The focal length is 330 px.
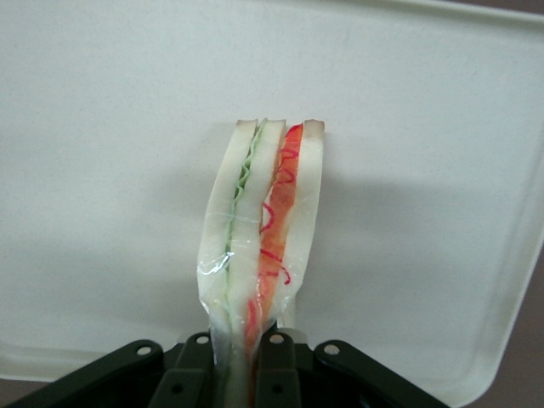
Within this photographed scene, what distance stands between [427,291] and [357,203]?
8.4 cm

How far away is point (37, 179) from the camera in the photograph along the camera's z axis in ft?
0.664

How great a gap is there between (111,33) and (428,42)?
0.179 m

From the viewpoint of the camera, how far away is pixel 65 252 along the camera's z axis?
0.215 metres

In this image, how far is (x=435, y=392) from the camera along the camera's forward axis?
0.254m

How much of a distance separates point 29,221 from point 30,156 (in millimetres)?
42

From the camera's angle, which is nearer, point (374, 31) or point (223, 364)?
point (223, 364)

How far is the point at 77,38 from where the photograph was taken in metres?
0.183

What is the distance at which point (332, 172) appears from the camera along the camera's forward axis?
8.12 inches

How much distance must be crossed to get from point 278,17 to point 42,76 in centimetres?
13.8

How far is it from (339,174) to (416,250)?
0.248ft

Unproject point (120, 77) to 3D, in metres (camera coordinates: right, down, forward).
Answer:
(-0.089, -0.075, 0.189)

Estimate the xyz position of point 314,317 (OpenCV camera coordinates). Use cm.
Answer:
(2.8, 7.7, 23.3)

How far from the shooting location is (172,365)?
108 mm

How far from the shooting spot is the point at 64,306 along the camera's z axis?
22.6 centimetres

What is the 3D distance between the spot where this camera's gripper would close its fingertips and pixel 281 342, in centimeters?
5.1

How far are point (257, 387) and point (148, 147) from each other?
158 mm

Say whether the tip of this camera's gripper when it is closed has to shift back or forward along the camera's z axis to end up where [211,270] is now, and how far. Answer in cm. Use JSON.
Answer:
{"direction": "back", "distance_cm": 3.5}

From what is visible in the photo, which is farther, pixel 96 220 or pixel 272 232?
pixel 96 220

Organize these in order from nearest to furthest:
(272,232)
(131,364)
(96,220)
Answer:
(131,364), (272,232), (96,220)

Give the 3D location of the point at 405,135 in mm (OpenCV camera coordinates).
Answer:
(80, -45, 201)

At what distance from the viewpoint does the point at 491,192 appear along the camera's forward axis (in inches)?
8.32

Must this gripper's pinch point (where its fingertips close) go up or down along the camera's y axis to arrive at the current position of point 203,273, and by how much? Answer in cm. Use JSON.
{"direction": "up", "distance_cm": 2.7}

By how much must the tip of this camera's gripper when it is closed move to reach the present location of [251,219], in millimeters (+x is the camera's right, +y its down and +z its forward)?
(2, -48, -24)

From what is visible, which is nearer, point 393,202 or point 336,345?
point 336,345

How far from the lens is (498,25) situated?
18.6cm

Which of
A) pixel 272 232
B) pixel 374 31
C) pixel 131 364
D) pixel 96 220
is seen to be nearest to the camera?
pixel 131 364
